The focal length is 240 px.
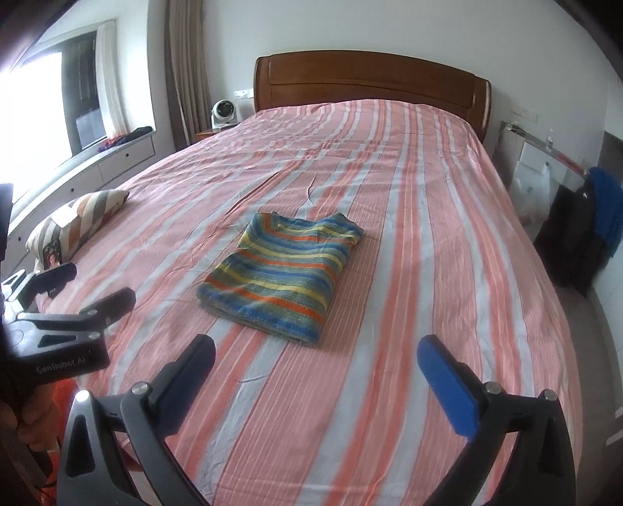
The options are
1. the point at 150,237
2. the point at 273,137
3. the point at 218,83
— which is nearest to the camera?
the point at 150,237

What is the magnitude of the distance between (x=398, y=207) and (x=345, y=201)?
13.4cm

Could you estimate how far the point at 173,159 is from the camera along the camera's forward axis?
0.890m

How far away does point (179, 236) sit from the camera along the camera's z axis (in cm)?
45.9

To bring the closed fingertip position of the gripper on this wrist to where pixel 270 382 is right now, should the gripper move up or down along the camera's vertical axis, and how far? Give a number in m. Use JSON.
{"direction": "down", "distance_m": 0.097}

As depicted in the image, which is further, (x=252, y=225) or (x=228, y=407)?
(x=252, y=225)

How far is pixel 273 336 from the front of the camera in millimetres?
296

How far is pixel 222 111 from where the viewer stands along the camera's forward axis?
69.43 inches

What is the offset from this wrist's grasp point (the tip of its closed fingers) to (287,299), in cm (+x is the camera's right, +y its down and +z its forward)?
(-3.7, 0.7, 18.8)

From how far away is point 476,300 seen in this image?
32.9cm

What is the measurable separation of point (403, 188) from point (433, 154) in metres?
0.539

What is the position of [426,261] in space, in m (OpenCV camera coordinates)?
(0.204, -0.009, 0.402)

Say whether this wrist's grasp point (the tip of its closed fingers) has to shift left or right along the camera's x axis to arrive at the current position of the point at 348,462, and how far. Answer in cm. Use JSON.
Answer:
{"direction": "right", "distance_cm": 3.4}

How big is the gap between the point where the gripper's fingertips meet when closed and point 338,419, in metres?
0.158

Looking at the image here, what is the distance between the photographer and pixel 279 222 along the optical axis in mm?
468

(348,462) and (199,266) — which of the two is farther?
(199,266)

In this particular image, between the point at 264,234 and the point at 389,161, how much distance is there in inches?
24.71

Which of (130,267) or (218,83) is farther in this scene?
(218,83)

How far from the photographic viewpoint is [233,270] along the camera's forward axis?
0.364 metres

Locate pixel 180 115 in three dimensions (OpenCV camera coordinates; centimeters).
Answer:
(-131.6, -148.4, 173.9)

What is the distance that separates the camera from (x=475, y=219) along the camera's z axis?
0.501 m

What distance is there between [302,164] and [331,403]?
72.2cm

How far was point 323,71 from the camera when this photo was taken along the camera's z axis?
1.321 meters

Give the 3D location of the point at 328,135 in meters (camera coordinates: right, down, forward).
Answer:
(0.070, -0.662, 1.087)

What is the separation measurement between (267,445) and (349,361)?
0.138 m

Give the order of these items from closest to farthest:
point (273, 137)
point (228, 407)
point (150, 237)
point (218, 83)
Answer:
1. point (228, 407)
2. point (150, 237)
3. point (273, 137)
4. point (218, 83)

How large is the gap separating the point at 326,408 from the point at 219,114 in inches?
92.00
